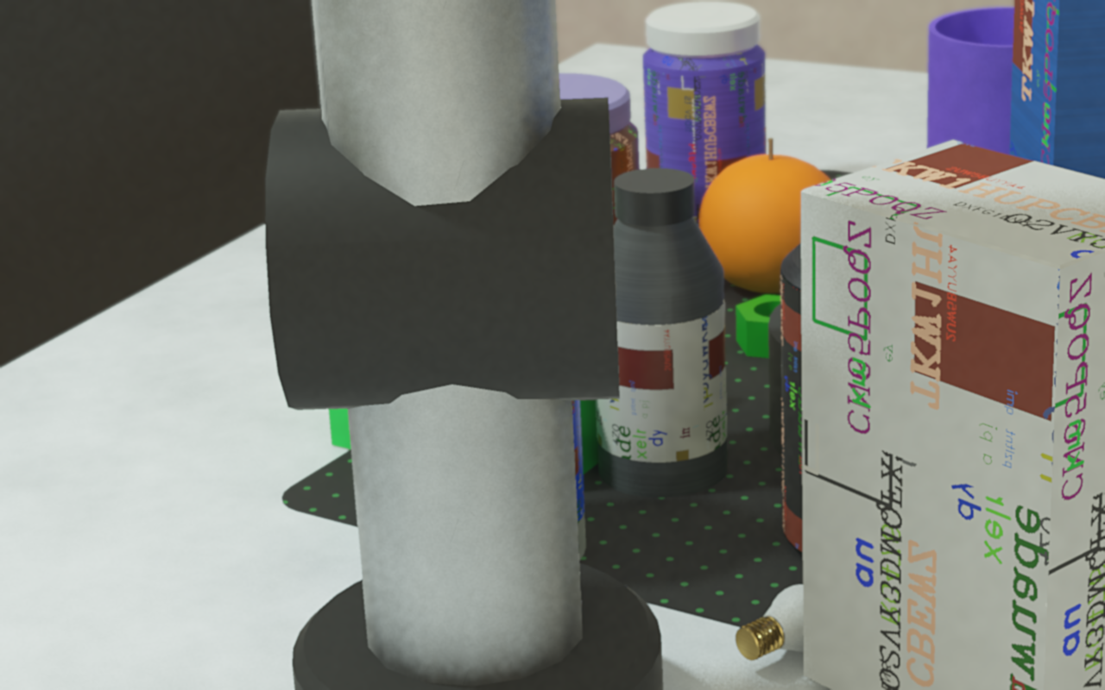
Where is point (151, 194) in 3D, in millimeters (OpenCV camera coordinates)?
(-233, -87, 1339)

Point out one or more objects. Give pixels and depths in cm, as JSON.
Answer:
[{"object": "jar", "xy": [704, 90], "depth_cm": 111.8}]

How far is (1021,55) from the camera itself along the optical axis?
79.2 centimetres

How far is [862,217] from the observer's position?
67.6 centimetres

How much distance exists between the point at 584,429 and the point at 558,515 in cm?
21.4

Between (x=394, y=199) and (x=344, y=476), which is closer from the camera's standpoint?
(x=394, y=199)

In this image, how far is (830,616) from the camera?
737mm

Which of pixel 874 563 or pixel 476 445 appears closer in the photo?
pixel 476 445

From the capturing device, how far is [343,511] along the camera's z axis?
88.7 cm

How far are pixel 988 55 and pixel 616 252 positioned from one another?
0.901 ft

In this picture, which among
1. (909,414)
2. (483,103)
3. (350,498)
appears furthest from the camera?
(350,498)

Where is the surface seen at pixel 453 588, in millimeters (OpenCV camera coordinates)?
(-29, 72, 682)

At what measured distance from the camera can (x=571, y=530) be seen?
2.293ft

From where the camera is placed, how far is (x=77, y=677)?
779 millimetres

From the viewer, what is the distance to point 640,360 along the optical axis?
865 millimetres

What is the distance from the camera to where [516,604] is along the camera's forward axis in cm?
68.7

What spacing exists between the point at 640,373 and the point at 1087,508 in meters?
0.241

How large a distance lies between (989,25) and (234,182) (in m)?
0.505
